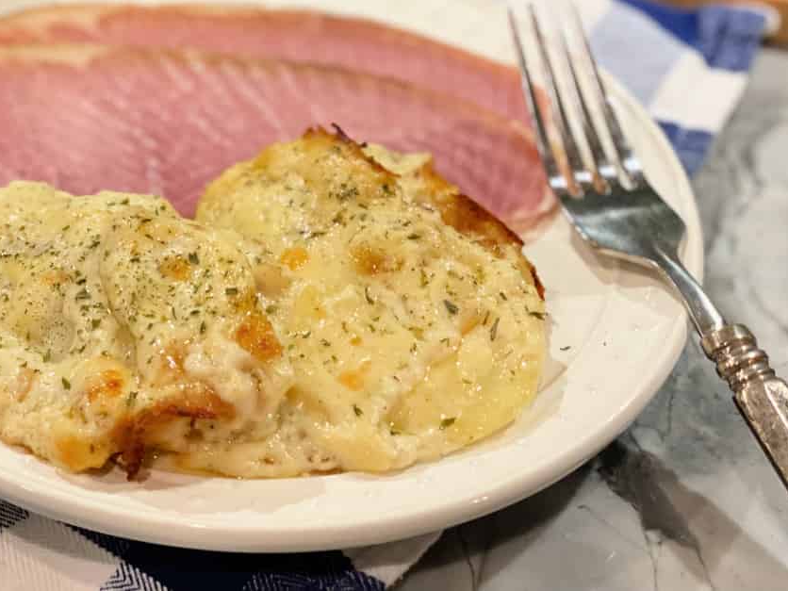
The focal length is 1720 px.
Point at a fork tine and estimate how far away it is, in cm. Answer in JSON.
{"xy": [537, 112], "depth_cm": 52.5}
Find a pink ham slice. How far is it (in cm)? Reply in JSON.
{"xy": [190, 125], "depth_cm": 52.3}
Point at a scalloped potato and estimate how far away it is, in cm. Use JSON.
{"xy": [236, 316], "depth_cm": 42.2}
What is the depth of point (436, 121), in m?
0.526
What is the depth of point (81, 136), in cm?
51.9
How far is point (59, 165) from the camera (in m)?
0.510
